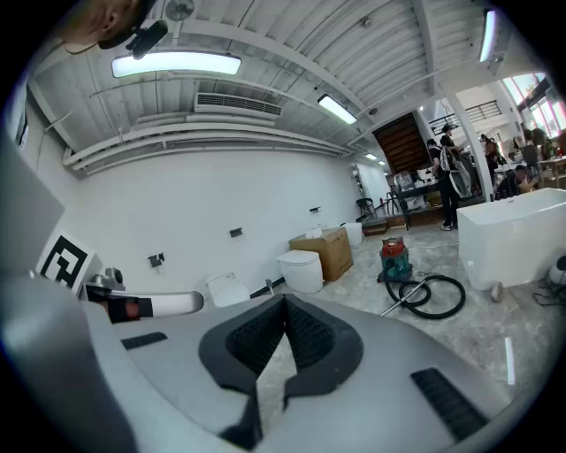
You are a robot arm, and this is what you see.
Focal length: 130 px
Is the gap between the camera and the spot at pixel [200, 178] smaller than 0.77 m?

No

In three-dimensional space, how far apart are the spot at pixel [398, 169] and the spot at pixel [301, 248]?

4.39 m

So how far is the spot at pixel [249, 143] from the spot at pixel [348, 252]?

2.55 m

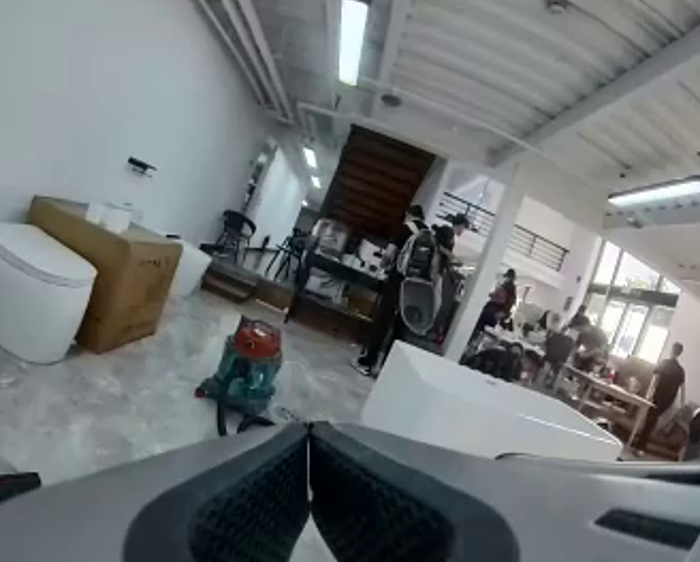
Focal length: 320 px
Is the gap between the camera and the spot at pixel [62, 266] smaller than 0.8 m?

No

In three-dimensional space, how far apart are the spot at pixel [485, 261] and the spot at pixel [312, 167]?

3.11 m

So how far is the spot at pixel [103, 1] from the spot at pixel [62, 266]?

1.61 m

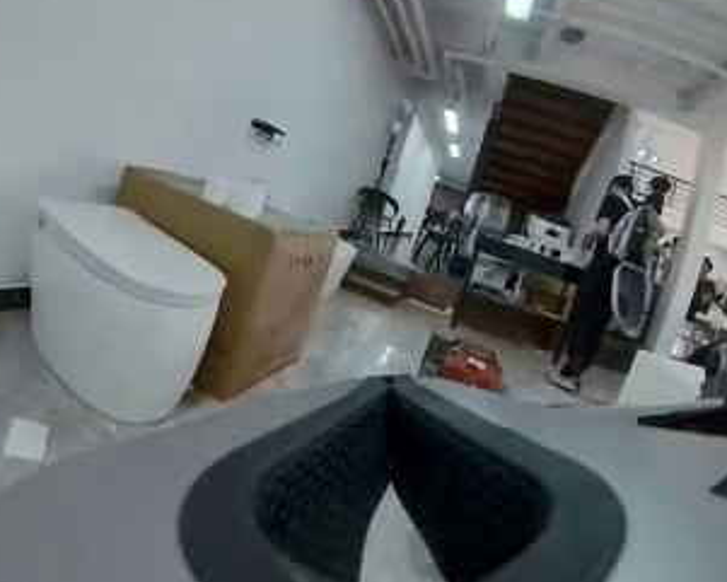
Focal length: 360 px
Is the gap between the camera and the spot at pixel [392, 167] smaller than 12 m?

Yes

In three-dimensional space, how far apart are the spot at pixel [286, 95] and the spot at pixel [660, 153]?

4.05 m

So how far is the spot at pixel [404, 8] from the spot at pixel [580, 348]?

3.14 m

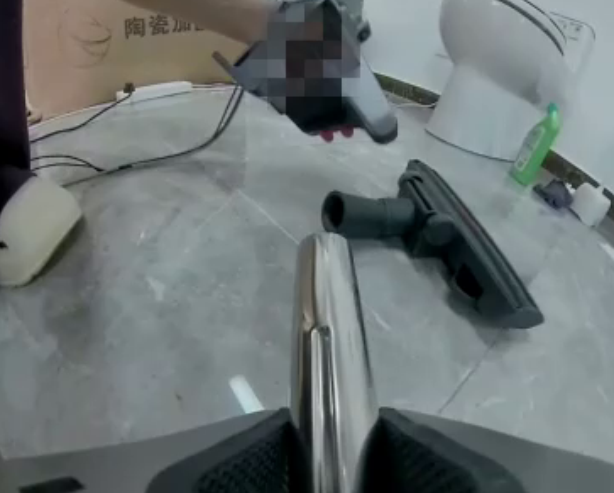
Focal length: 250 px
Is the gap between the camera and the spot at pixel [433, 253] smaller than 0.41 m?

Yes

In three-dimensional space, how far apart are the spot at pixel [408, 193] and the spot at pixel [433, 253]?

0.07 m

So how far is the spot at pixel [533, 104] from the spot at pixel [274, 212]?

0.99 m

